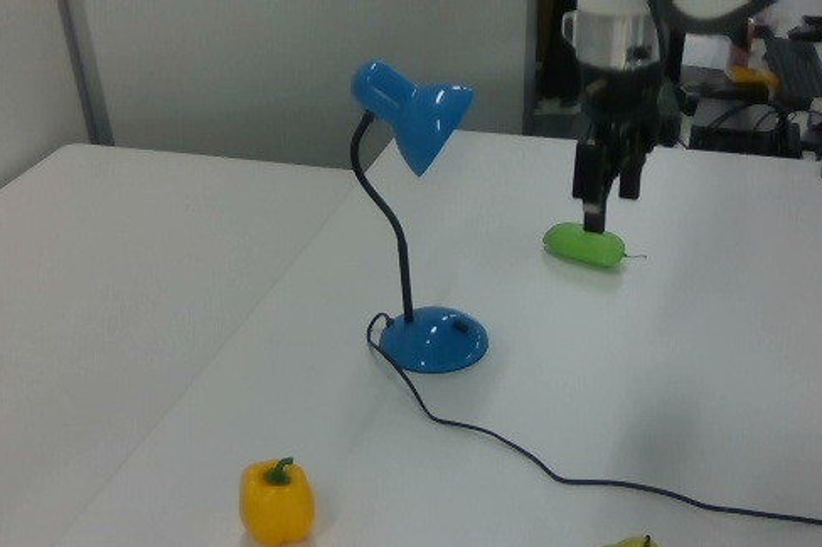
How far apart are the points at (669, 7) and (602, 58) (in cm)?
12.4
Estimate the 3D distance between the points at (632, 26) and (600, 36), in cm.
3.0
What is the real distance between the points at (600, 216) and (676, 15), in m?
0.239
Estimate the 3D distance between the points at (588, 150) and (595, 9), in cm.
12.8
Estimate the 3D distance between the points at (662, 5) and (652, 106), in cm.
16.1
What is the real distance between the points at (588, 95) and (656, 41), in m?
0.080
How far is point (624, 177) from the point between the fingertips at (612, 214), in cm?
5.0
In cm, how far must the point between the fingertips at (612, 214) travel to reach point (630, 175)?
5.1
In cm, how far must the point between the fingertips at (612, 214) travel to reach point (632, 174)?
5.2
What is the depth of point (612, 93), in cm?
98.8
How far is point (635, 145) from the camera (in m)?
1.060
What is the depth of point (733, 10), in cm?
83.1
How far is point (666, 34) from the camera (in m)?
0.969
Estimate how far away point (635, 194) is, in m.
1.119
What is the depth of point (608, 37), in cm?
95.4
